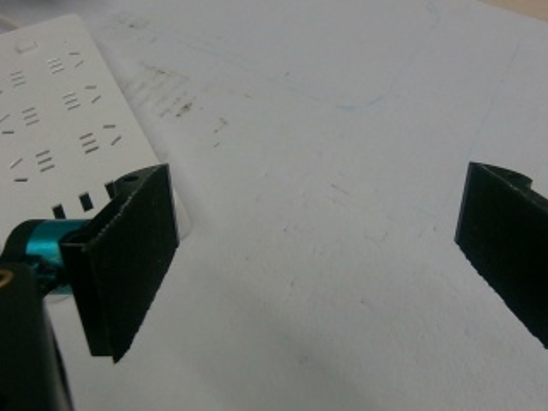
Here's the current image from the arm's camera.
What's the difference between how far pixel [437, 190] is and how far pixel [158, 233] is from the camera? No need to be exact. 13 cm
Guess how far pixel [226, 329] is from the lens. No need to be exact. 19 cm
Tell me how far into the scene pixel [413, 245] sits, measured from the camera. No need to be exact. 21 cm
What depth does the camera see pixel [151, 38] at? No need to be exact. 33 cm
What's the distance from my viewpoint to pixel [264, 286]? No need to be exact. 20 cm
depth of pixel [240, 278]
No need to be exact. 20 cm
